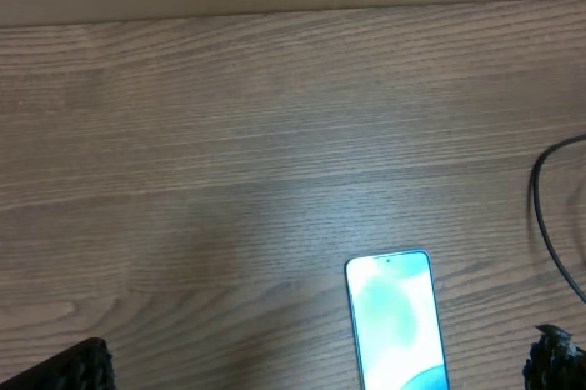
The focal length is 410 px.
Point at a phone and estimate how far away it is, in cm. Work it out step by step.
Position in the image: (389, 279)
Endpoints: (358, 352), (441, 340)
Span in the image = √((441 - 358)² + (352 - 340)²) = 84 px
Physical span ≈ 7.3 cm
Depth = focal length · physical span / span in the image = 410 · 7.3 / 84 = 35.6 cm
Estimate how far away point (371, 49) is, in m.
0.389
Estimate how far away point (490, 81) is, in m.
0.393
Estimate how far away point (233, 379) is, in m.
0.348
